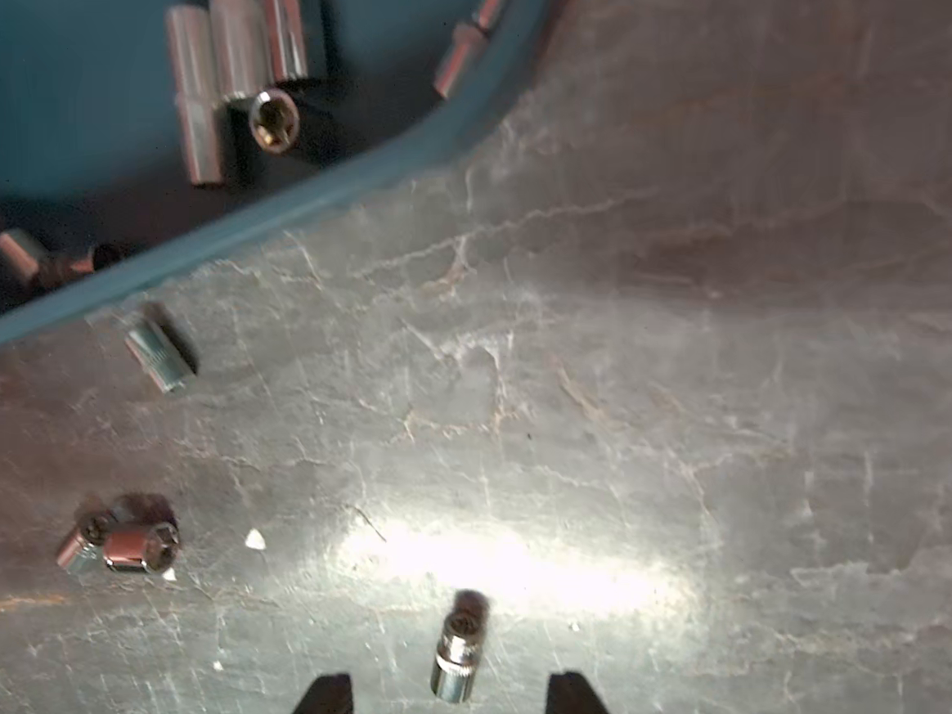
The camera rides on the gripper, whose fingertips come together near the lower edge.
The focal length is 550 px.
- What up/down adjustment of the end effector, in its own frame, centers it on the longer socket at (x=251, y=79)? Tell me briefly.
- Estimate: 3.7 inches up.
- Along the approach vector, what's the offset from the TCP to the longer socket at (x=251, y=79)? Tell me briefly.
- 4.9 inches along the approach axis.
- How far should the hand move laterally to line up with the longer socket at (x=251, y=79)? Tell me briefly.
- Roughly 2.3 inches left for the longer socket at (x=251, y=79).
